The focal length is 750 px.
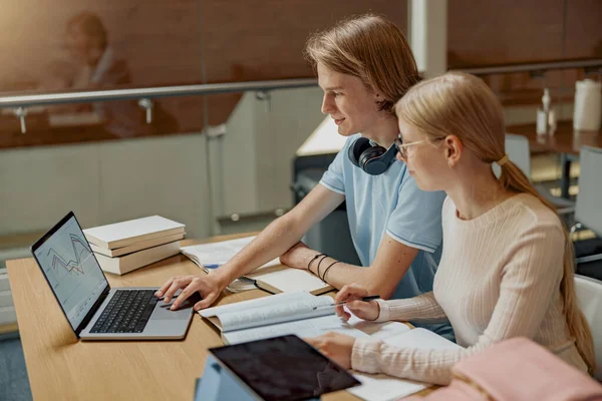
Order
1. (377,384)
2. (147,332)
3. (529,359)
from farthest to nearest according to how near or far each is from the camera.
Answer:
(147,332) → (377,384) → (529,359)

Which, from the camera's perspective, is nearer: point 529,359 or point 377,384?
point 529,359

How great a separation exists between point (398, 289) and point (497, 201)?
53 centimetres

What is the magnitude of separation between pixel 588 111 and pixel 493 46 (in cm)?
64

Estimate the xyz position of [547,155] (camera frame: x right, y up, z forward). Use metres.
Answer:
(1.37, 0.25, 4.17)

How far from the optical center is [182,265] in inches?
79.1

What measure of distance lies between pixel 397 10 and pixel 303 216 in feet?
7.59

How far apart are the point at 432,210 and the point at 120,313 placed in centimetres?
74

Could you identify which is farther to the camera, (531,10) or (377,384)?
(531,10)

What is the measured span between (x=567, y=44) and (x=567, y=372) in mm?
3798

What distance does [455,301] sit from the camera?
1.46m

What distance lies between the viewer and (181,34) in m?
3.62

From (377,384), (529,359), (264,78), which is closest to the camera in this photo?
(529,359)

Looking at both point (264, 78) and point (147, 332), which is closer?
point (147, 332)

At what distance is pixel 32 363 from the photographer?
4.70 feet

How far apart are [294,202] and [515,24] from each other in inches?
64.7

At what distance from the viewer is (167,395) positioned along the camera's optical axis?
4.21 feet

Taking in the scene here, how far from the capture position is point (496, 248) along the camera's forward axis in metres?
1.35

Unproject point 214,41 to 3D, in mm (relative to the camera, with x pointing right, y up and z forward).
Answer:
(-427, 782, 3682)

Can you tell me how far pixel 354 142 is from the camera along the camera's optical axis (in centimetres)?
193

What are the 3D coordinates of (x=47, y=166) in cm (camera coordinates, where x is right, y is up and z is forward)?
(-115, 15, 340)

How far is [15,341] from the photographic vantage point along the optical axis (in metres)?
3.21

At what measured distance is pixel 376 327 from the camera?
1521 millimetres
